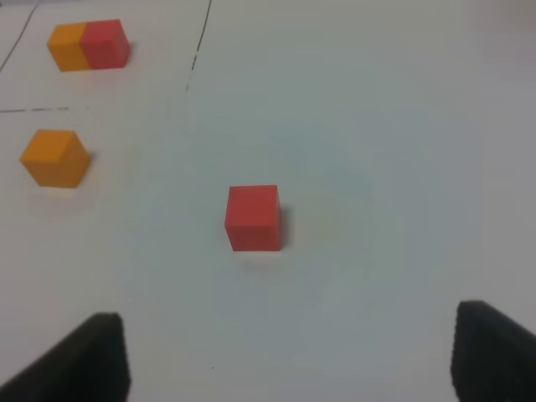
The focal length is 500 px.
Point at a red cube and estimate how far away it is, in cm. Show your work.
Location: (254, 218)
Edges: (253, 186), (253, 250)
Apparent size = 250 - 186 = 64 px
Actual size ≈ 5.4 cm
Distance = focal length · actual size / apparent size = 500 · 5.4 / 64 = 42.2 cm
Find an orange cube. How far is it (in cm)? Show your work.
Location: (54, 157)
Edges: (53, 187), (57, 130)
Apparent size = √((57 - 53)² + (187 - 130)²) = 57 px
Actual size ≈ 5.5 cm
Distance = focal length · actual size / apparent size = 500 · 5.5 / 57 = 48.2 cm
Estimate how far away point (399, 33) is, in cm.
59.1
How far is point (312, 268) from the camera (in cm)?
40.5
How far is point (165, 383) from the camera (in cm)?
36.0
